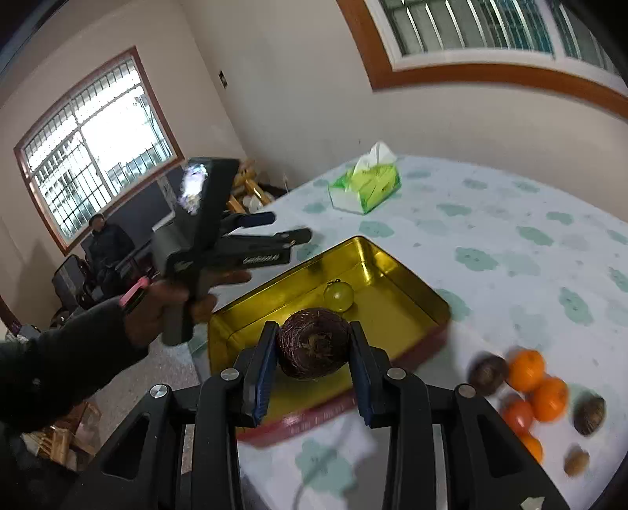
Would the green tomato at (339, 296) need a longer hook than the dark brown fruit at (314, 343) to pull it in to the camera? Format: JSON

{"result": "yes"}

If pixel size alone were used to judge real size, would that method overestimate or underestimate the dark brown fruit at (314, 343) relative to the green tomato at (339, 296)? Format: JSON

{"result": "overestimate"}

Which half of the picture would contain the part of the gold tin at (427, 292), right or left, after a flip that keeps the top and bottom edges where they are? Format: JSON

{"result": "left"}

